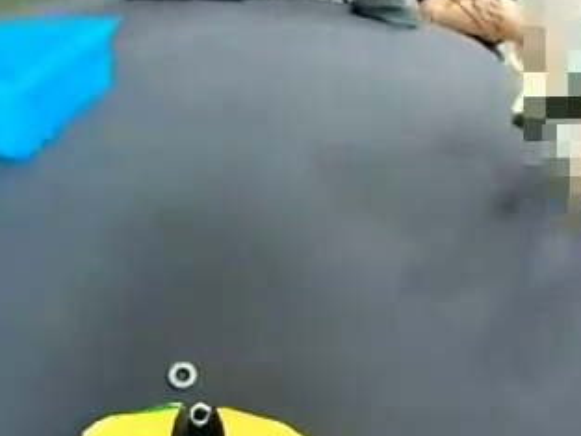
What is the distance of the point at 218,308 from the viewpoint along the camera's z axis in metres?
0.146

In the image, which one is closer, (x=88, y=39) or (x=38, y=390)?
(x=38, y=390)

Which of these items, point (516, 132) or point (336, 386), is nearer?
point (336, 386)

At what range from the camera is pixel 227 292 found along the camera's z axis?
15.2cm

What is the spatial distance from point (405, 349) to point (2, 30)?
1.216ft

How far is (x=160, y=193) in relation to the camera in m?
0.187

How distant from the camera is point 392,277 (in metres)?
0.171

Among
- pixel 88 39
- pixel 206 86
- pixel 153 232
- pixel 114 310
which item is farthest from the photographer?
pixel 206 86

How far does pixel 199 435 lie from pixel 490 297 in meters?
0.145

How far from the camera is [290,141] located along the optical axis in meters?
0.234

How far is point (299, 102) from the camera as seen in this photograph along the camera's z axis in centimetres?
27.3

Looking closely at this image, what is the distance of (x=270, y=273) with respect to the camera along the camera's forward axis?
162 millimetres

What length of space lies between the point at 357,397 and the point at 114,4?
0.555 metres

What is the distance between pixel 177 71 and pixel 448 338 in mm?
267

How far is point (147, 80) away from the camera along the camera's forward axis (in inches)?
10.88

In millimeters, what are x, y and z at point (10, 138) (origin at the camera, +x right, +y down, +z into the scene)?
(-160, -50, 184)

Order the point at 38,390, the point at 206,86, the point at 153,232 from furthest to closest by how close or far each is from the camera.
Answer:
the point at 206,86 → the point at 153,232 → the point at 38,390

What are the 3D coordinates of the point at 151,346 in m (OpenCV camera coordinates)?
(-0.049, 0.046, 0.130)

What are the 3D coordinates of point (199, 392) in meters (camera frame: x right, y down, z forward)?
(-0.029, 0.059, 0.121)

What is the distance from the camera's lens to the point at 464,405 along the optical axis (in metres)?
0.131

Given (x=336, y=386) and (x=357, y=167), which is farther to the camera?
(x=357, y=167)

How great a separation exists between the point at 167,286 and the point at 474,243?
156mm

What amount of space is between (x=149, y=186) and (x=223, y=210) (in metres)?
0.042
